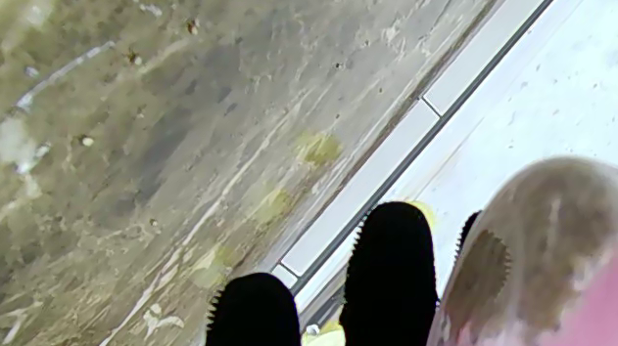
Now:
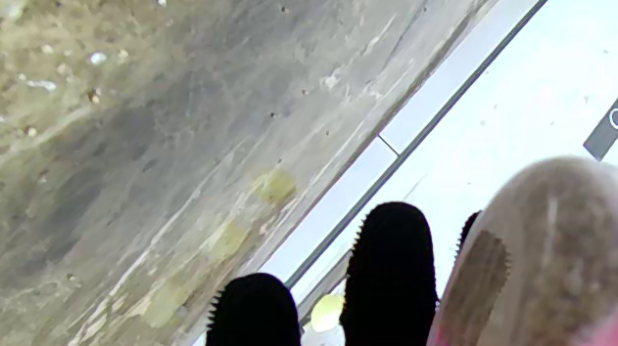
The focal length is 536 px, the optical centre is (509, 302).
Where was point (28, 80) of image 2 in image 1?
[140, 3]
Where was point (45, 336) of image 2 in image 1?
[126, 282]
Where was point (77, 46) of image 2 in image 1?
out of view
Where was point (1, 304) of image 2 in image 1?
[93, 244]
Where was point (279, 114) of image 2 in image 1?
[344, 65]
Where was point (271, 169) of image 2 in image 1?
[330, 124]
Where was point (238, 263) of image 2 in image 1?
[293, 221]
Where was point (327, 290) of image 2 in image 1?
hidden
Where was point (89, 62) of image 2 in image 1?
out of view
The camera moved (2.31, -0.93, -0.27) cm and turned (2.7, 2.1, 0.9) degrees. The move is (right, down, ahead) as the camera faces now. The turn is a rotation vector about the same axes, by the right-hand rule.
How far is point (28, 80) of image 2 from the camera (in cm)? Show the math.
In image 1: (140, 3)
Lens distortion: too large to triangulate
Estimated depth: about 12.5 cm
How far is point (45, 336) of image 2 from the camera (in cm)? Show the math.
In image 1: (126, 282)
Lens distortion: small
With the camera's turn undone = (126, 282) rotated by (-2.7, -2.1, -0.9) degrees = (96, 313)
Shift in x = 96 - 45 = 51 px
Pixels from centre = 96 - 509 = -413 px
Depth = (focal length * move right - pixels from centre * move ahead) / shift = (536 * 2.31 - (-413) * (-0.27)) / 51 = (1238.16 - 111.51) / 51 = 1126.65 / 51 = 22.1 cm
